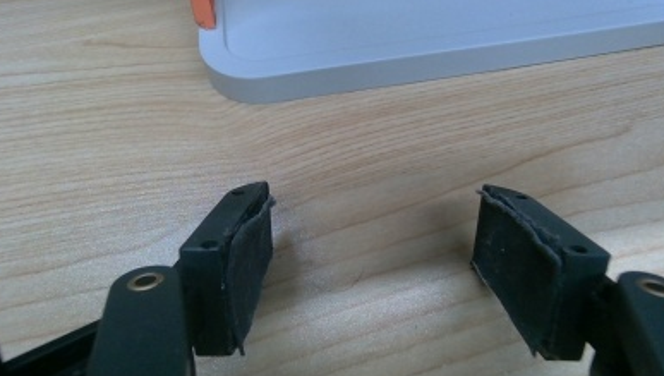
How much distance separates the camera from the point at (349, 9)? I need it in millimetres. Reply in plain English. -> The photo places the point at (349, 9) at a depth of 153 millimetres.
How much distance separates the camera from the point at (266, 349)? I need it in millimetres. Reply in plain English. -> The photo places the point at (266, 349) at a depth of 95 millimetres.
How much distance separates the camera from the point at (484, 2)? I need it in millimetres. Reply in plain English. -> The photo places the point at (484, 2) at a depth of 154 millimetres.
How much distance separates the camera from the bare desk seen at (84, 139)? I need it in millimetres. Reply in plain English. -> The photo places the bare desk seen at (84, 139) at a depth of 130 millimetres.
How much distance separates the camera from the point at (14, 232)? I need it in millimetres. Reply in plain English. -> The photo places the point at (14, 232) at a depth of 113 millimetres.
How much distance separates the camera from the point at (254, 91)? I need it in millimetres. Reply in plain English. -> The photo places the point at (254, 91) at a depth of 133 millimetres.
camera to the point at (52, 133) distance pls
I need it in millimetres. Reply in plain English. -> In camera coordinates, the point at (52, 133) has a depth of 131 millimetres.
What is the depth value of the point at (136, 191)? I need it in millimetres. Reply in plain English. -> Seen from the camera, the point at (136, 191) lies at a depth of 119 millimetres.
